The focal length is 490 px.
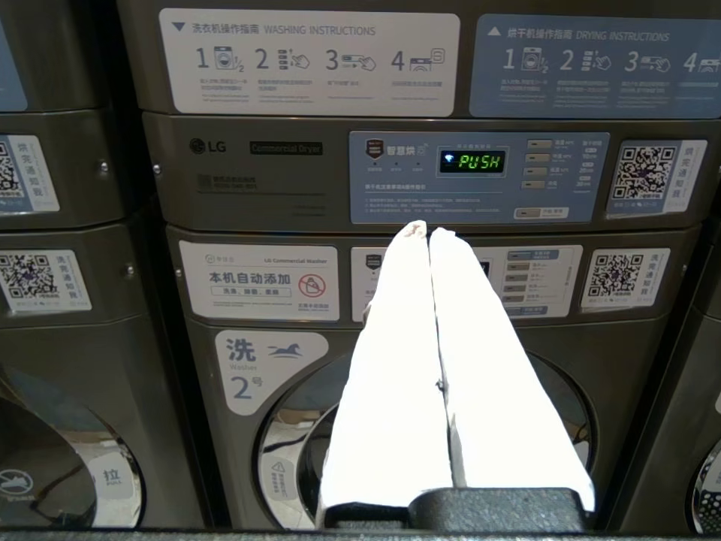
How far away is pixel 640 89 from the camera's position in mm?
492

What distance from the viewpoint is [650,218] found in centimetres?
56.6

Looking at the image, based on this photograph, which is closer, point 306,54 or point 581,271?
point 306,54

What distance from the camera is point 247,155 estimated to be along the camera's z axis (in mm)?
523

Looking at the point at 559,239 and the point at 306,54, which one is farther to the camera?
the point at 559,239

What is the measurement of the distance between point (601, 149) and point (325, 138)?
0.296m

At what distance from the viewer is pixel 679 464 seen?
754mm

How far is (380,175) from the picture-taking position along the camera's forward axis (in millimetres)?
528

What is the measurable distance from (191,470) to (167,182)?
0.510 metres

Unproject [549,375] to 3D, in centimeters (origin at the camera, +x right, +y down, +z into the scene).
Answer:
(26.5, 14.7, 67.6)

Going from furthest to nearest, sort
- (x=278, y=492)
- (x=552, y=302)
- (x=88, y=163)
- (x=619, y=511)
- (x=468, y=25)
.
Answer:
(x=619, y=511), (x=278, y=492), (x=552, y=302), (x=88, y=163), (x=468, y=25)

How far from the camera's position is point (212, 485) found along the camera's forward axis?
87.5 cm

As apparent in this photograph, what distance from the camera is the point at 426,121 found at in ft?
1.645

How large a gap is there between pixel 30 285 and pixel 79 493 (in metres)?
0.390

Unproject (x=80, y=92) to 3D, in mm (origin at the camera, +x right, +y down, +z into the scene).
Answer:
(-292, -186, 528)

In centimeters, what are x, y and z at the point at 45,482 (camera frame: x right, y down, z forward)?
(-49.6, 33.5, 79.0)

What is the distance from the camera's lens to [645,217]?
56.5 centimetres

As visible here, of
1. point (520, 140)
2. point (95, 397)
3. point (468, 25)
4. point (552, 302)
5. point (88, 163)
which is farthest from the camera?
point (95, 397)

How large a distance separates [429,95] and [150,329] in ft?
1.563

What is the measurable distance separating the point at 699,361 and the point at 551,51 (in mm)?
495

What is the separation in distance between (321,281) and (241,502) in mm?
456

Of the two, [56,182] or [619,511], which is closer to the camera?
[56,182]

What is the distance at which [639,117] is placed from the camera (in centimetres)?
50.5
